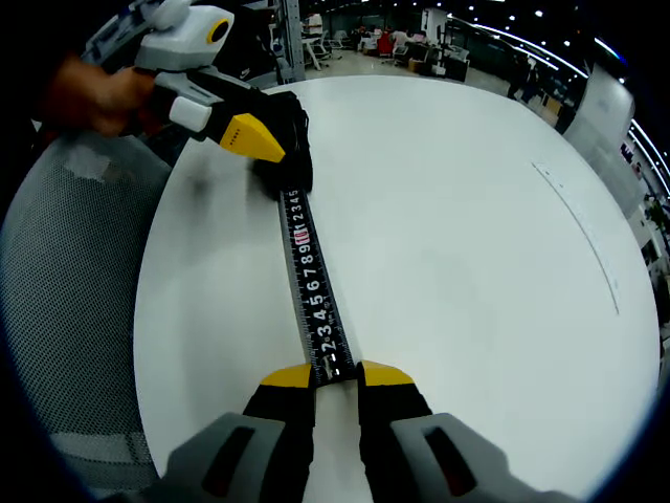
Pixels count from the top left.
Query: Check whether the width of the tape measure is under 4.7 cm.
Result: Yes
